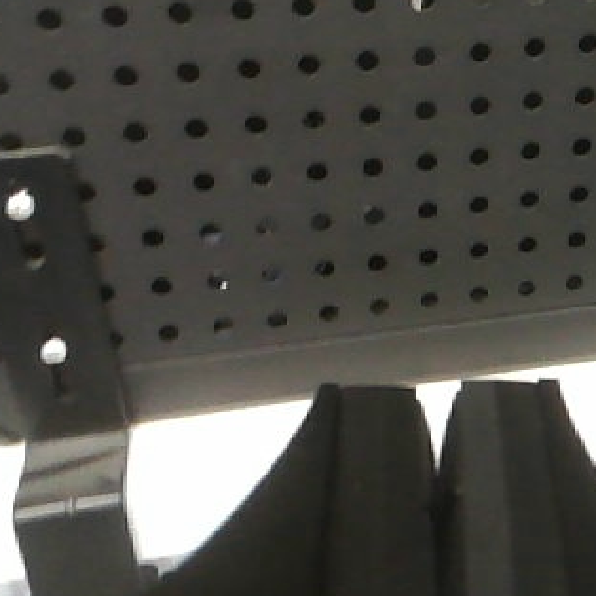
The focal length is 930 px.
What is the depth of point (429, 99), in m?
0.272
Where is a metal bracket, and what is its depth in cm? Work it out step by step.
Position in the image: (16, 196)
Opposite edges: (18, 402), (122, 383)
Size in pixels = sqrt((122 - 18)^2 + (402 - 383)^2) = 106 px
Real size ≈ 3.0 cm
Depth = focal length * real size / size in pixels = 930 * 3.0 / 106 = 26.3 cm
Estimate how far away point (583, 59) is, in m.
0.276
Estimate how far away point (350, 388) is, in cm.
10.7
